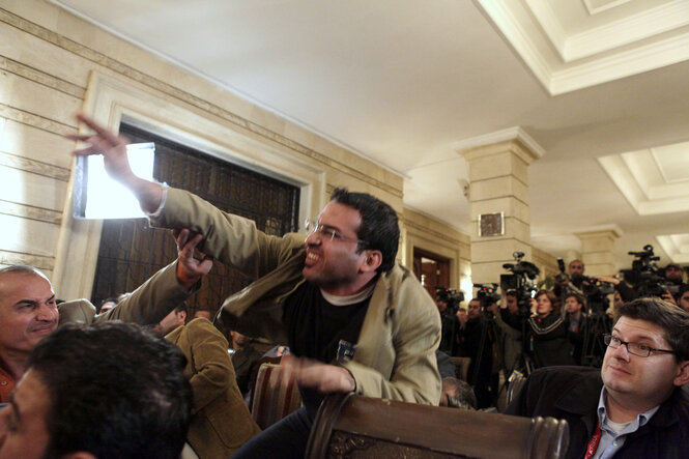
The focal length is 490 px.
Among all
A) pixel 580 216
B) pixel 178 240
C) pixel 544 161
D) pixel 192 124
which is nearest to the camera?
pixel 178 240

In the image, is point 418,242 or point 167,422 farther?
point 418,242

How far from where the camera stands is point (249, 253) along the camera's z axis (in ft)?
4.53

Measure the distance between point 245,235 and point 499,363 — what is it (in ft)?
10.9

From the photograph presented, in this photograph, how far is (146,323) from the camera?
1.57m

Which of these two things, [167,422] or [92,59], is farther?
[92,59]

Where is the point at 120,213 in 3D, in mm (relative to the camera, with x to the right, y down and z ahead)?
(-1434, -100, 3109)

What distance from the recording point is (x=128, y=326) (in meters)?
0.59

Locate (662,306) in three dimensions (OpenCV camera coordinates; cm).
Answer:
(99, 24, 151)

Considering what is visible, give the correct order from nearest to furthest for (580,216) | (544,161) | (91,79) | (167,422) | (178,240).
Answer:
(167,422)
(178,240)
(91,79)
(544,161)
(580,216)

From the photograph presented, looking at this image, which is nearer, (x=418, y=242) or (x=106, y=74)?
(x=106, y=74)

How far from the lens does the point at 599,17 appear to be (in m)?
4.29

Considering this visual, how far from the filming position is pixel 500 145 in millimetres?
5750

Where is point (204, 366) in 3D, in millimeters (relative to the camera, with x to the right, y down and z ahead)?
(-580, 567, 2012)

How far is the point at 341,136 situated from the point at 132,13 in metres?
2.68

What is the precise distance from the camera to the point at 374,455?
69cm

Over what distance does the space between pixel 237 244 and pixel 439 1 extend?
304 centimetres

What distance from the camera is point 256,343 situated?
326cm

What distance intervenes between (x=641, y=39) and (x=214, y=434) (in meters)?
4.58

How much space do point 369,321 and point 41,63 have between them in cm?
348

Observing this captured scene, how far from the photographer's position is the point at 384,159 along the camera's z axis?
21.3 ft

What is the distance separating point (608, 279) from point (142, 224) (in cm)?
389

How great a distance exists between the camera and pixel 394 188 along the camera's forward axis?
22.5ft
